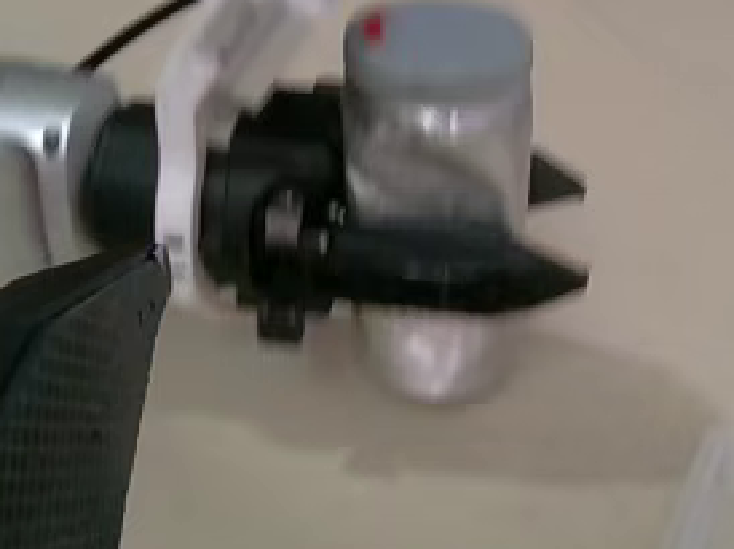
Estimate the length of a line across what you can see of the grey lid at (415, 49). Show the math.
True size ≈ 5.1 cm
Edges: (344, 49), (531, 49)
Size in pixels = 531 − 344 = 187 px
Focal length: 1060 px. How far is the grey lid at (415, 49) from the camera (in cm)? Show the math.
Distance = focal length × true size ÷ size in pixels = 1060 × 5.1 ÷ 187 = 28.9 cm
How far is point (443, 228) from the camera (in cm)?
28.6
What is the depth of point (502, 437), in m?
0.322
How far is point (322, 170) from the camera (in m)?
0.284
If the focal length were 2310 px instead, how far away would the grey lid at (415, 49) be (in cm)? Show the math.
Distance = focal length × true size ÷ size in pixels = 2310 × 5.1 ÷ 187 = 63.0 cm
